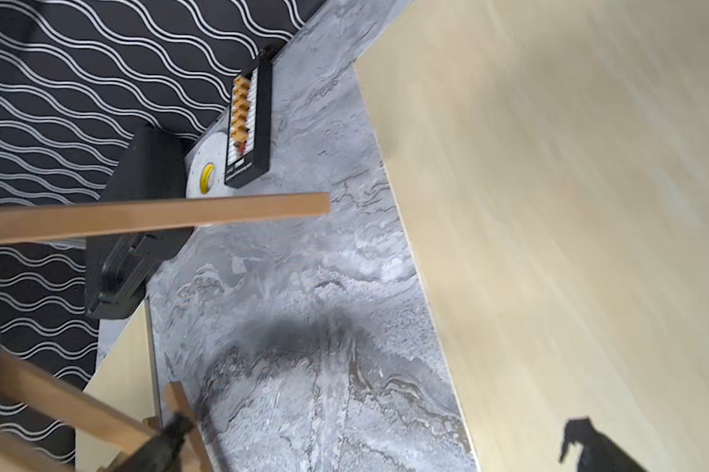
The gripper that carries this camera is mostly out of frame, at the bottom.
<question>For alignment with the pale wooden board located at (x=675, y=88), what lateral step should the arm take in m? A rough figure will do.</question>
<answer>Right by 0.16 m</answer>
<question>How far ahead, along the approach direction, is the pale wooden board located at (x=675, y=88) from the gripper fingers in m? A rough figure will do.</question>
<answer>0.17 m</answer>
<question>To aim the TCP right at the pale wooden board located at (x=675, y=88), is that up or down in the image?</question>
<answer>Up</answer>
